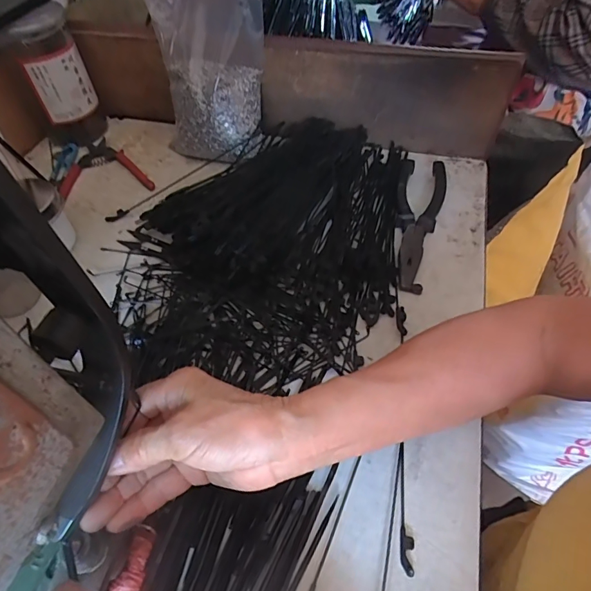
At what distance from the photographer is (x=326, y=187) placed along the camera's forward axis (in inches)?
18.71

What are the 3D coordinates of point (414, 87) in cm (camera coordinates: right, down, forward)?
(13.8, -23.9, 49.3)

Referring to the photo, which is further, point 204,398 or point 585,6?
point 585,6

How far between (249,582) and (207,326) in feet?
0.653

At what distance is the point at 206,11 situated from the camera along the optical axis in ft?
1.607

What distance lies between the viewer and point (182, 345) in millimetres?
373

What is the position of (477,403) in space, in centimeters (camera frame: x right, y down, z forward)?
(11.9, 7.1, 28.0)

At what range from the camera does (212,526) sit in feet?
0.950

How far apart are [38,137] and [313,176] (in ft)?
1.344

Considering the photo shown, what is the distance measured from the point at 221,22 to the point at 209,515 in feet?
1.671

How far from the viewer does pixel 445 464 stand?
311mm

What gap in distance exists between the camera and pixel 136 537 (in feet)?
0.926

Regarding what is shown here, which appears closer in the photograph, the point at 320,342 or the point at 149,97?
the point at 320,342

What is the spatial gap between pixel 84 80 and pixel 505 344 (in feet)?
1.916

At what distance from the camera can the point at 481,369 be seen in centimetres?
27.7

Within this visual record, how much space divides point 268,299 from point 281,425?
0.179 metres

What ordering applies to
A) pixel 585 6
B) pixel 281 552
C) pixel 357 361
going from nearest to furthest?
pixel 281 552 < pixel 357 361 < pixel 585 6

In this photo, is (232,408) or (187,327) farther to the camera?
(187,327)

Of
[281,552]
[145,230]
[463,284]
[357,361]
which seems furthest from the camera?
[145,230]

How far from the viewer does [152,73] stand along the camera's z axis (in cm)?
56.4

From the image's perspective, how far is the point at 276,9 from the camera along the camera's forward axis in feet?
2.552

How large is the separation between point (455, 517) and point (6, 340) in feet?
0.943

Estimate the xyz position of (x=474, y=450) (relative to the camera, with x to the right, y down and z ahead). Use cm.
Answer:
(13.2, 11.5, 31.6)
